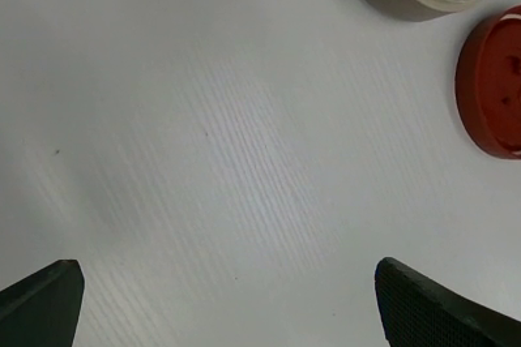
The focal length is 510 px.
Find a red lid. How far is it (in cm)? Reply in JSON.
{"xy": [517, 81], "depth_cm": 39.9}
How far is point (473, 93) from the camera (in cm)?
36.7
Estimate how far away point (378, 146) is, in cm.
35.5
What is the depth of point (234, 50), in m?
0.309
